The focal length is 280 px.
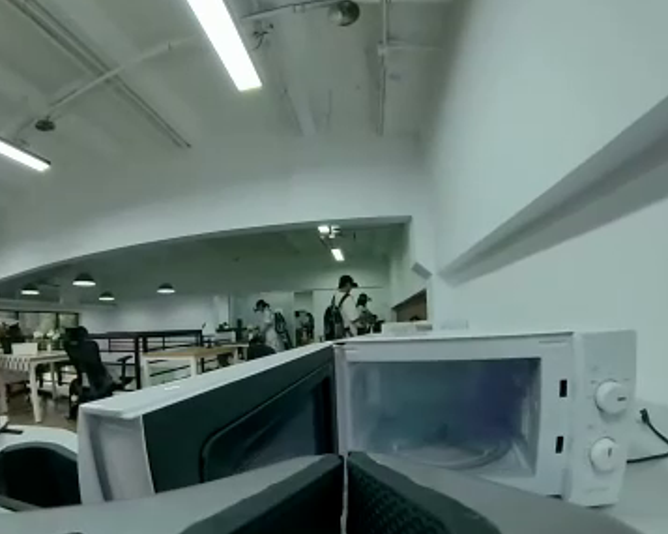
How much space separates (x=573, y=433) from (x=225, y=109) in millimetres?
3534

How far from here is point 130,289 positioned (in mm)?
4561

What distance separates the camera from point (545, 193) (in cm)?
92.2

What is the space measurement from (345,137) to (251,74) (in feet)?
4.754

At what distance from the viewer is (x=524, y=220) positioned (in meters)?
1.195

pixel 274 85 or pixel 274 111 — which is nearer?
pixel 274 85

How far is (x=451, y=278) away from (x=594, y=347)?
246.3 centimetres

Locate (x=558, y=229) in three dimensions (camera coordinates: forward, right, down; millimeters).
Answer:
(1030, 958, -193)

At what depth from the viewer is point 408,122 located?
2.816 m

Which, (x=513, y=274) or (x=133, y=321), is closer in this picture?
(x=513, y=274)

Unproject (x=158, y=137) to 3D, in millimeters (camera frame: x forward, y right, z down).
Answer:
(3235, -2214, -1692)

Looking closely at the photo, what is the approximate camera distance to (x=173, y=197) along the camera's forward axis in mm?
3303

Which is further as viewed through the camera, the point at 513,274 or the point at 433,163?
the point at 433,163

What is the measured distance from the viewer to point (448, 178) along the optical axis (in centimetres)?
214.3

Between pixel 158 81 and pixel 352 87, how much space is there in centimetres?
184.1

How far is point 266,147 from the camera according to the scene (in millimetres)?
3242

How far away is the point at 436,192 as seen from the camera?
248.7 centimetres
